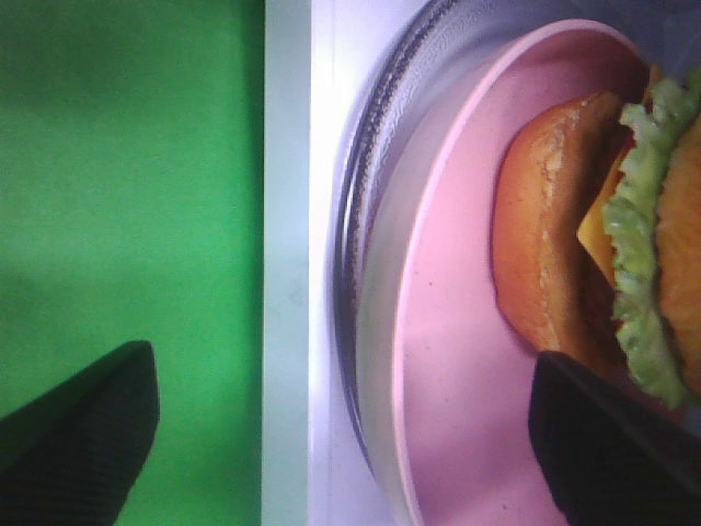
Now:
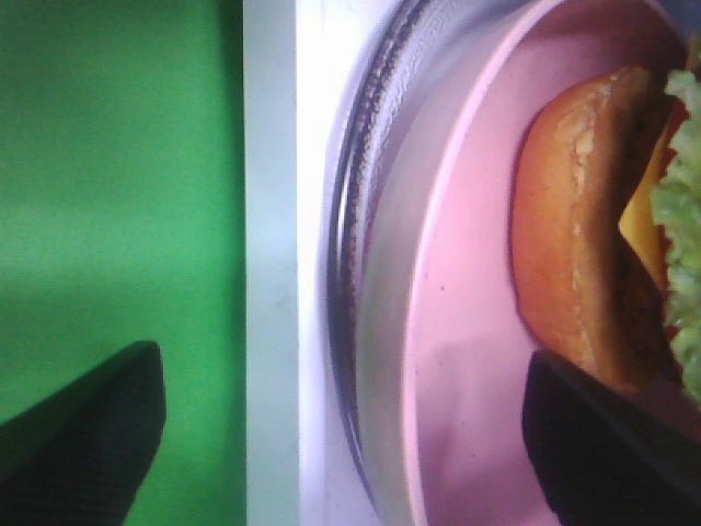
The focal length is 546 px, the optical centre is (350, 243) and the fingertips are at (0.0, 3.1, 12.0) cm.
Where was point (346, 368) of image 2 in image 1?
[348, 349]
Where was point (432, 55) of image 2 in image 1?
[426, 82]
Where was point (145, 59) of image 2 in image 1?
[179, 81]
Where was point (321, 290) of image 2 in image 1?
[328, 282]
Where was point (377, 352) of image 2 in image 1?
[371, 336]
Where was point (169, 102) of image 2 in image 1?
[199, 117]
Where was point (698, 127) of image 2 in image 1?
[644, 154]
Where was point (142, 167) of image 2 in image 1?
[175, 174]
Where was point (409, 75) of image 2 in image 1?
[405, 100]
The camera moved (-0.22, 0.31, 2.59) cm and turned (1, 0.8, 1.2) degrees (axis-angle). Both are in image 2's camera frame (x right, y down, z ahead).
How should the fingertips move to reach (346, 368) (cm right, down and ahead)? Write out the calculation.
Same point in image 1: (348, 349)
Lens distortion: small
Without the rotation = (348, 349) rotated by (-1, -0.8, -1.2) degrees = (343, 359)
Parallax in y = 359 - 368 = -9 px, too small to triangulate
Depth ≈ 13.4 cm
Right of the camera = (x - centre x) × depth / focal length = (346 - 350) × 13.4 / 546 = -0.1 cm
Down from the camera = (y - centre y) × depth / focal length = (368 - 243) × 13.4 / 546 = 3.1 cm
Offset = (right, down, depth) - fingertips = (-0.1, 3.1, 13.4) - (0.0, 3.1, 12.0) = (-0.1, 0.0, 1.4) cm
Would closing now pinch that exact spot? maybe
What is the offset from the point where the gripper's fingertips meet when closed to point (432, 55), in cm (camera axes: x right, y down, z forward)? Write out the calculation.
Same point in image 1: (426, 82)
Lens distortion: small
Without the rotation = (426, 82) rotated by (-1, -0.8, -1.2) degrees = (415, 91)
Parallax in y = 91 - 55 = 36 px
Pixels from centre = 91 - 243 = -152 px
Depth = (focal length × move down - pixels from centre × move ahead) / parallax = (546 × 0.31 - (-152) × 2.59) / 36 = (169.26 - (-393.68)) / 36 = 562.94 / 36 = 15.6 cm
Right of the camera = (x - centre x) × depth / focal length = (432 - 350) × 15.6 / 546 = 2.3 cm
Down from the camera = (y - centre y) × depth / focal length = (55 - 243) × 15.6 / 546 = -5.4 cm
Offset = (right, down, depth) - fingertips = (2.3, -5.4, 15.6) - (0.0, 3.1, 12.0) = (2.3, -8.5, 3.6) cm
Would closing now pinch that exact spot? no
